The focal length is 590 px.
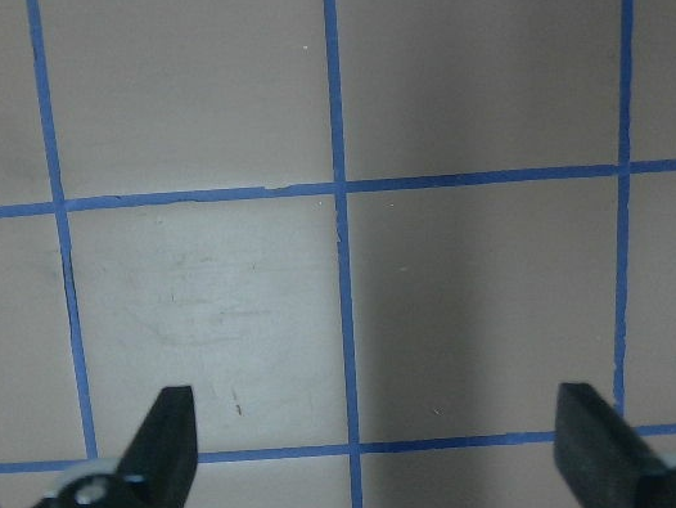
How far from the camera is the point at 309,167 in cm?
49.9

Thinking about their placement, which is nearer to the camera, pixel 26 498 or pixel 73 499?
pixel 73 499

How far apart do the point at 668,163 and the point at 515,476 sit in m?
0.30

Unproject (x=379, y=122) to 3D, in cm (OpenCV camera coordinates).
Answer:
(3.5, -10.9, 49.6)

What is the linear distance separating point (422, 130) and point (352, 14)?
0.11 metres

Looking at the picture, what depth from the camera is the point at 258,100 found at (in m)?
0.49

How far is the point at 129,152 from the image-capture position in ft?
1.62

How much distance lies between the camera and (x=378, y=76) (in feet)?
1.61

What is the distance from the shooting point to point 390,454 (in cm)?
52.9

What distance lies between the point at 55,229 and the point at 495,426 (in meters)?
0.42

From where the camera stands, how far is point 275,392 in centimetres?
52.1

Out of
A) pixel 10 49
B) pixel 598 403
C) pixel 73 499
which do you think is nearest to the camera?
pixel 73 499

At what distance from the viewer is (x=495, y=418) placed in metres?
0.53

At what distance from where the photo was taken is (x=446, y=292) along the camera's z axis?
0.51 m

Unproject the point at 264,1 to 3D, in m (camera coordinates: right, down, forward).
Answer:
(-0.060, -0.205, 0.482)

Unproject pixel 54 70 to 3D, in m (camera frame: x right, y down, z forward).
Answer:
(-0.233, -0.152, 0.484)

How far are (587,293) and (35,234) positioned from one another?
477 millimetres

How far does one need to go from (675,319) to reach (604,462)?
1.551ft

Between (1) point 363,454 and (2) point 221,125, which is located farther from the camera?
(1) point 363,454

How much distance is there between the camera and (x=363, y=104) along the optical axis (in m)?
0.49

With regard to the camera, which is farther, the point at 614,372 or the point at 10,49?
the point at 614,372

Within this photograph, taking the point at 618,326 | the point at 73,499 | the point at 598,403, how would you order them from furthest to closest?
the point at 618,326
the point at 598,403
the point at 73,499

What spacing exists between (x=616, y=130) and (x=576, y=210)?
0.243 feet
